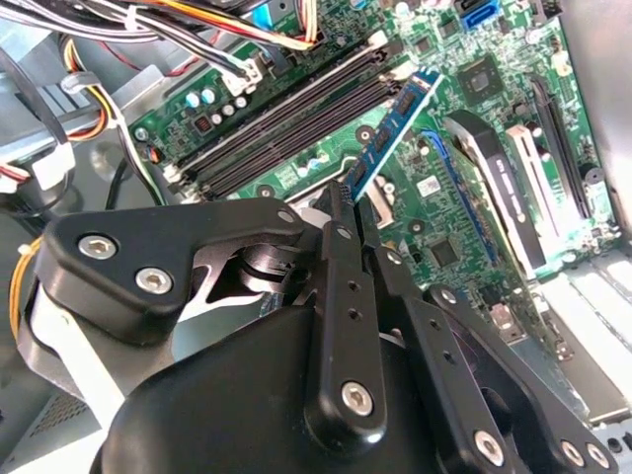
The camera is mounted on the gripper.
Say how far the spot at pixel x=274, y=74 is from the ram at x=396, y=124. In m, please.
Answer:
Best guess: 0.096 meters.
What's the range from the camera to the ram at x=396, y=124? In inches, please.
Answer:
Roughly 5.8 inches.
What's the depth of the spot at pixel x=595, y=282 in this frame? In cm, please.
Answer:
It's about 26.5 centimeters away.
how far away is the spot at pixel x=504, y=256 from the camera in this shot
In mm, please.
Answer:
It's about 217 millimeters away.
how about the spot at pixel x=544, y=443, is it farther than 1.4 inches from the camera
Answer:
Yes
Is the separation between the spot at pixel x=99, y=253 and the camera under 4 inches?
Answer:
Yes
